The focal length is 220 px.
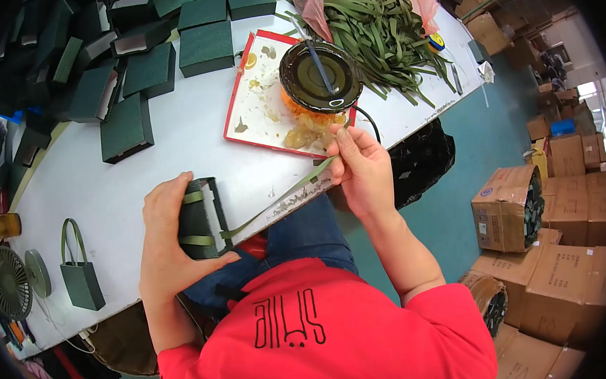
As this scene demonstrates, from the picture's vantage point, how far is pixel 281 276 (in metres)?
0.354

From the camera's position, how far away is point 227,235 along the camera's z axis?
259 mm

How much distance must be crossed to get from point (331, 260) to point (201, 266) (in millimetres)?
295

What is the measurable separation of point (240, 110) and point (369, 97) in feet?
0.754

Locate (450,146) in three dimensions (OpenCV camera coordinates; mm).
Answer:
(652, -189, 778)

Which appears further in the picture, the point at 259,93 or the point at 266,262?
the point at 266,262

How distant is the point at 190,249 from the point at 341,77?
0.299 metres

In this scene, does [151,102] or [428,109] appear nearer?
[151,102]

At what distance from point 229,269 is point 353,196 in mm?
310

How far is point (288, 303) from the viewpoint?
0.251 metres

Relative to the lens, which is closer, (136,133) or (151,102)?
(136,133)

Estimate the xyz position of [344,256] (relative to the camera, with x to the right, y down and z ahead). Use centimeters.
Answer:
(9.7, 15.5, 48.2)

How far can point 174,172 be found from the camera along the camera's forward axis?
0.297 m

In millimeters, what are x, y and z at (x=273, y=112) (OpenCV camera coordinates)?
(-46, -121, 321)

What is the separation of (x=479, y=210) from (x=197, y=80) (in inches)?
74.41

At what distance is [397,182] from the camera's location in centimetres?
98.2

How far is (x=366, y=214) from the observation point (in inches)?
10.56

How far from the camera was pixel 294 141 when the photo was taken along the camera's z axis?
1.031 ft

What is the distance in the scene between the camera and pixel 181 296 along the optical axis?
48.3 centimetres

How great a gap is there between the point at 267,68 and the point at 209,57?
0.322 feet

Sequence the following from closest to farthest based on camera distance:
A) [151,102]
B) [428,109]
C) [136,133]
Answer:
[136,133]
[151,102]
[428,109]

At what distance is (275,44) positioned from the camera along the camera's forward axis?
31.2 cm

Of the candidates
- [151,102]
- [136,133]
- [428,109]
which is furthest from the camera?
[428,109]
